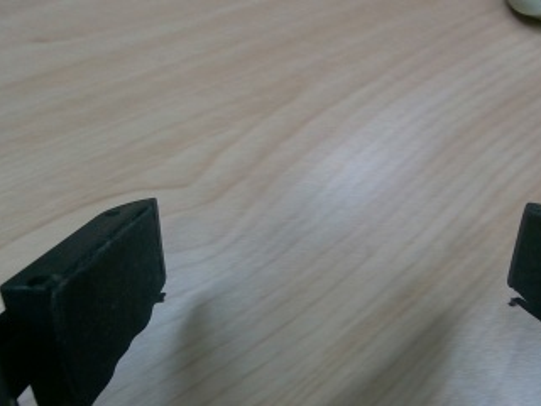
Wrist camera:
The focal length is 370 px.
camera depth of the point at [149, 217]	8 centimeters
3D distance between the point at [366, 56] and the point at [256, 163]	8 centimeters
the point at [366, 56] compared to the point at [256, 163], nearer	the point at [256, 163]
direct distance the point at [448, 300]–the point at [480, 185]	5 centimeters
